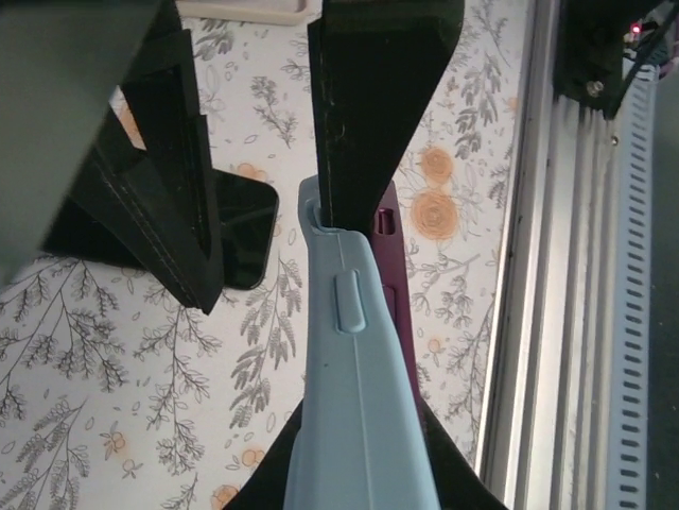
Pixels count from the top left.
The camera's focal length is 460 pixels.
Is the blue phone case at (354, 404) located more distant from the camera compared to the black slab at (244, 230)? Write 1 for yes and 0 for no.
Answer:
0
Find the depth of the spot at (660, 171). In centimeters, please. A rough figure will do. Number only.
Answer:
43
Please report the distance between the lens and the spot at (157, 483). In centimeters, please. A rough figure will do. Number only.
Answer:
25
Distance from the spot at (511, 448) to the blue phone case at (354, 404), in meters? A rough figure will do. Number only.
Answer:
0.31
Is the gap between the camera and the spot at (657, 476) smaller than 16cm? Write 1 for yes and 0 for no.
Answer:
0
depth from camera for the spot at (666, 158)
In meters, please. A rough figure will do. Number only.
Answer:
0.43
